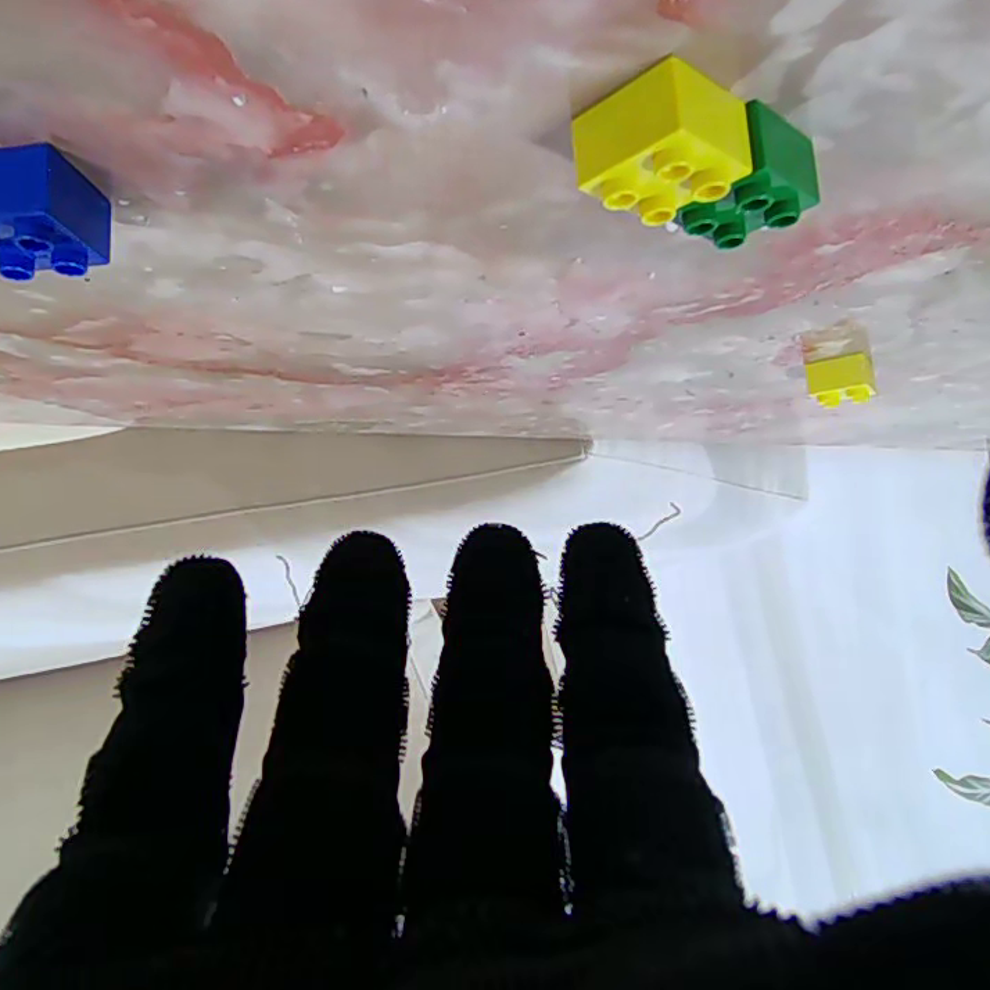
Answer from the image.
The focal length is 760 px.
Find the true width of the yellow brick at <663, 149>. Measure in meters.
0.041
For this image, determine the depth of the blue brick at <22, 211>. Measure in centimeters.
19.0
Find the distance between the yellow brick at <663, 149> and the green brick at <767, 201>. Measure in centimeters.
4.0
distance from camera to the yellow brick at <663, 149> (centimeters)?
17.9
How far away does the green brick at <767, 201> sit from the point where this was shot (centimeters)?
20.1
